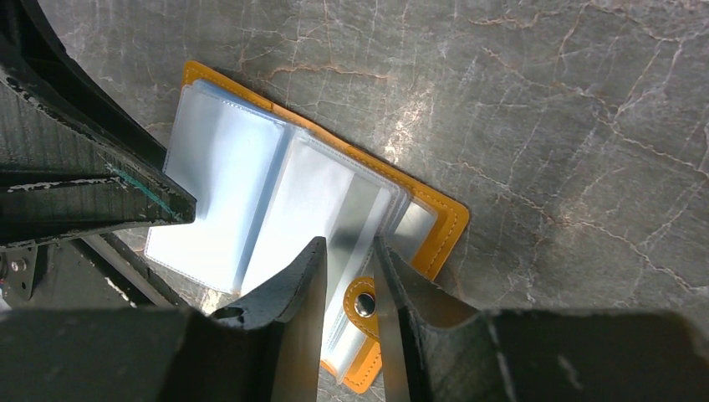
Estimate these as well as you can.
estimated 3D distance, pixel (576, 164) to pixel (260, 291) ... 11 cm
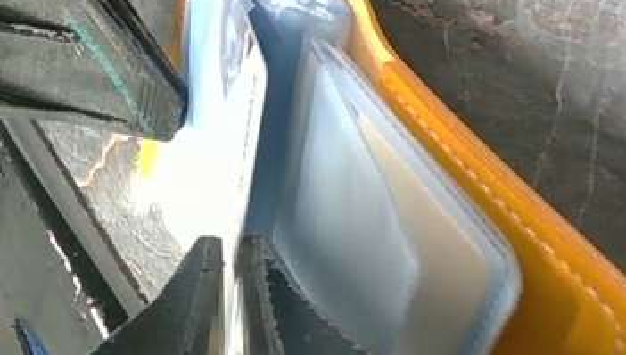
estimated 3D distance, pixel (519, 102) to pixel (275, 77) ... 5 cm
